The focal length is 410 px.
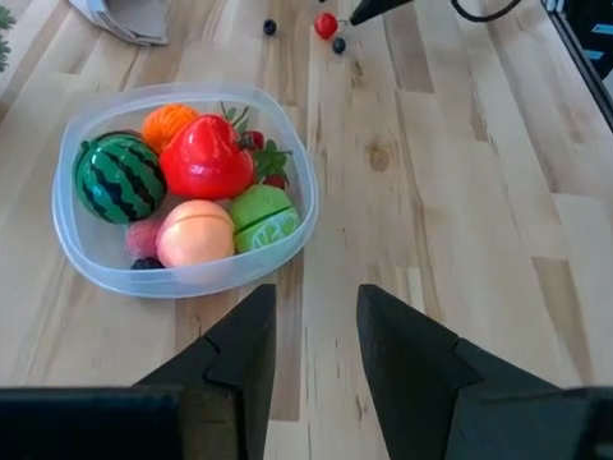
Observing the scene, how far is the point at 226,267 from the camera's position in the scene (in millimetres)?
248

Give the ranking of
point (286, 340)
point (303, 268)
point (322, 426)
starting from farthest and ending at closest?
point (303, 268)
point (286, 340)
point (322, 426)

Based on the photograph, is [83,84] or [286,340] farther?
[83,84]

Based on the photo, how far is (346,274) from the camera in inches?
11.92

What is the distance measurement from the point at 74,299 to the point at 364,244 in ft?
0.682

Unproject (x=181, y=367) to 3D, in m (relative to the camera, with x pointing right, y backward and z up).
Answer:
(-0.019, -0.062, -0.021)

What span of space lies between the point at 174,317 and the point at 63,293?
7.7 centimetres

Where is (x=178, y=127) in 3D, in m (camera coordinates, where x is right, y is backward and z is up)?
(-0.091, -0.288, 0.073)

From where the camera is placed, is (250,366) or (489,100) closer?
(250,366)

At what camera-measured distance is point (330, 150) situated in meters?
0.369

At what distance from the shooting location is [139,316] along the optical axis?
265mm

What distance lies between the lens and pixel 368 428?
9.77 inches

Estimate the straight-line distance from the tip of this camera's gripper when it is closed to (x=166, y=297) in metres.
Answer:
0.177

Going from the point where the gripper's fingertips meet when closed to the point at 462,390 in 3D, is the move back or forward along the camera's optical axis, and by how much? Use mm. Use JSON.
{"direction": "back", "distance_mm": 51}

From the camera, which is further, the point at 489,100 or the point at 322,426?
the point at 489,100

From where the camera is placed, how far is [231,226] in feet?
0.880

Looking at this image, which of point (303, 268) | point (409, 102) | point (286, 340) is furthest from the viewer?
point (409, 102)

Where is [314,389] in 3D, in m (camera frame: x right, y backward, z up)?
(0.005, -0.256, -0.099)

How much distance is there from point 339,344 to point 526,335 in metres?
0.135

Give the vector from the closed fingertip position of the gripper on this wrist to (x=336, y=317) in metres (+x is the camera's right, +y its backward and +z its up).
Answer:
(0.015, -0.174, -0.040)

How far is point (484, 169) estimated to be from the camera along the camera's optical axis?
1.246 ft

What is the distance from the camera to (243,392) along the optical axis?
61 millimetres

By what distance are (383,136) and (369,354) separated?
12.51 inches

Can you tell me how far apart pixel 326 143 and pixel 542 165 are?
0.665 ft

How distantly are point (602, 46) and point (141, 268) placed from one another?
2.695 feet

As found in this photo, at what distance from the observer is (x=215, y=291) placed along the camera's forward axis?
28.1 cm

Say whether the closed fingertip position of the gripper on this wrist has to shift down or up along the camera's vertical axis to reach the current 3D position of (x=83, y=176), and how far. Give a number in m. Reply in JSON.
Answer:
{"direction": "up", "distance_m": 0.055}
